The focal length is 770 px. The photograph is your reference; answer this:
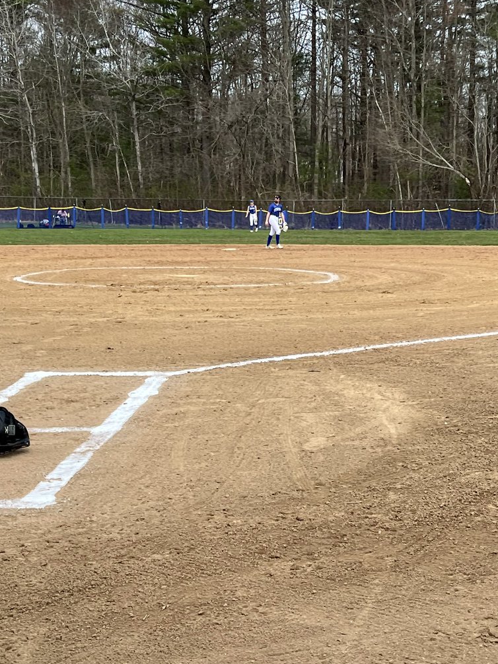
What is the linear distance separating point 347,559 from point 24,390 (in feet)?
14.0

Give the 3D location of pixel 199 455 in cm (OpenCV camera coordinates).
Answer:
(-35, 87, 542)

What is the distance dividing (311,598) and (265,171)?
59383 mm

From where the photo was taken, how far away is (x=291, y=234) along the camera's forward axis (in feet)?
132

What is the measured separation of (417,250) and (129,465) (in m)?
23.5

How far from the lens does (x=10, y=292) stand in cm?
1448

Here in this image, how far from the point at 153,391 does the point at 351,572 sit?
3.78m

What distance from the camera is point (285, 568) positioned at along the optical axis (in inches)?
148

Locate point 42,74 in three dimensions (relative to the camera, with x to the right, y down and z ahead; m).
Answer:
(-16.05, -19.98, 59.61)

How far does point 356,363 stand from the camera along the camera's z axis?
27.4 feet

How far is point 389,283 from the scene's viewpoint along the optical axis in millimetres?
16028

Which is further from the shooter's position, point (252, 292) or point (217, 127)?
point (217, 127)

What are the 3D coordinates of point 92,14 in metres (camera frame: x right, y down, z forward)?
(-11.64, -23.68, 57.11)

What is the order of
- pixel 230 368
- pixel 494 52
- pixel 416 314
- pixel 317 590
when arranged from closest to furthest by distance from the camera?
pixel 317 590 → pixel 230 368 → pixel 416 314 → pixel 494 52

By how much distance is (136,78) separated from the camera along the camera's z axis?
5834 centimetres

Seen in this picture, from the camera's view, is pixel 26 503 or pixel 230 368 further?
pixel 230 368

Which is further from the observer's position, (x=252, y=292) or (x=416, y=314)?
(x=252, y=292)

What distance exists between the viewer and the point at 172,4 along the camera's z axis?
55305 mm

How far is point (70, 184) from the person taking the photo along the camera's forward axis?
62971mm

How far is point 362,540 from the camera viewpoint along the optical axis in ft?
13.4

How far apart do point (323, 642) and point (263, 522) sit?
123cm

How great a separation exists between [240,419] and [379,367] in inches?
93.7

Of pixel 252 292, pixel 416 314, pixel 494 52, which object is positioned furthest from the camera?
pixel 494 52
